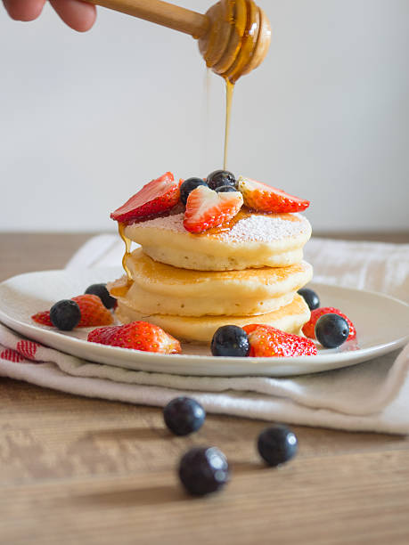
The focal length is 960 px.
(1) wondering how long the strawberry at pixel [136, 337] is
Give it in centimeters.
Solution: 4 centimeters
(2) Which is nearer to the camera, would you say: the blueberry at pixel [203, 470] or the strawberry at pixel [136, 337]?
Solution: The blueberry
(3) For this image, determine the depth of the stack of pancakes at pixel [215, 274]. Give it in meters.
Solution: 0.41 meters
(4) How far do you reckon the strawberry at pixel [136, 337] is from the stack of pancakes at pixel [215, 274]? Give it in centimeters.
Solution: 5 centimeters
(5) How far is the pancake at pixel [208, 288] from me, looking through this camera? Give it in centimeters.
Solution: 41 centimeters
